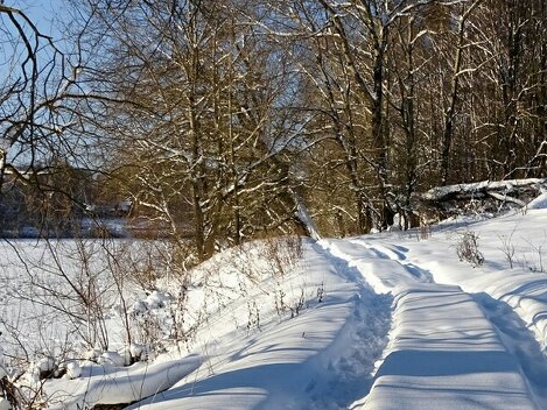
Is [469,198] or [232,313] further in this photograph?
[469,198]

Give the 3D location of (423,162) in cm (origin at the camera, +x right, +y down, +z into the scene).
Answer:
(517, -144, 2252)

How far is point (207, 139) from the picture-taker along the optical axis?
732 inches

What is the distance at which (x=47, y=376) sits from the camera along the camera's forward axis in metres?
6.90

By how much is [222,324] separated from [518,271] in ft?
14.1

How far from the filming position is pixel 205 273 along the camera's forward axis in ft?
47.7

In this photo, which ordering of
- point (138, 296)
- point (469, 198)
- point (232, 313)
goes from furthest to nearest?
point (469, 198), point (138, 296), point (232, 313)

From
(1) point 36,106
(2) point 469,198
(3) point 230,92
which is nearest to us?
(1) point 36,106

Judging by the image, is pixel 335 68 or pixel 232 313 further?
pixel 335 68

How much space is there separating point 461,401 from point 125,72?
13.0ft

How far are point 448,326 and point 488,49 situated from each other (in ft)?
63.4

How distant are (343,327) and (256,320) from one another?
6.14 feet

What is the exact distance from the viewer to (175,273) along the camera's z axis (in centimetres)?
1687

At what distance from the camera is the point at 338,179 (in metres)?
22.1

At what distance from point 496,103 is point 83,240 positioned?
71.9 feet

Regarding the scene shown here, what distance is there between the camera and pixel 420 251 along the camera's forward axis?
13.6 meters

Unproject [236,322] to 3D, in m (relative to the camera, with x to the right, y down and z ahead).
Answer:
(-0.50, 1.62, 9.22)

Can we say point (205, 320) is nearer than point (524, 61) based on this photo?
Yes

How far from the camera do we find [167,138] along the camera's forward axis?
17747 mm

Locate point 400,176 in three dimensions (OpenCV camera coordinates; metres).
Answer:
(4.20, -0.93, 21.68)

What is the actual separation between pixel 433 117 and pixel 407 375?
21.7m

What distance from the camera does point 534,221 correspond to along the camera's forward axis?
1532 centimetres

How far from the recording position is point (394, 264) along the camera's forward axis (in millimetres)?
11675
